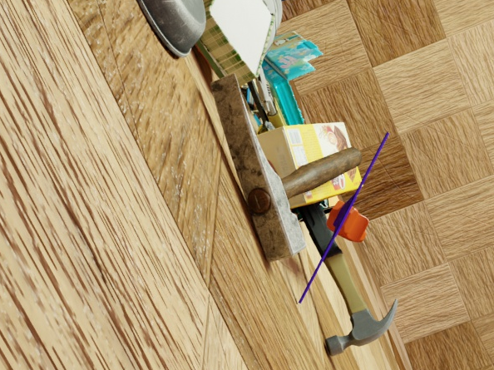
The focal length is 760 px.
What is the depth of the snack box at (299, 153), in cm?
111.6
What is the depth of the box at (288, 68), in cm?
139.3
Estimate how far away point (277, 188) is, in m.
0.974
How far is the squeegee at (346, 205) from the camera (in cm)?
106.8
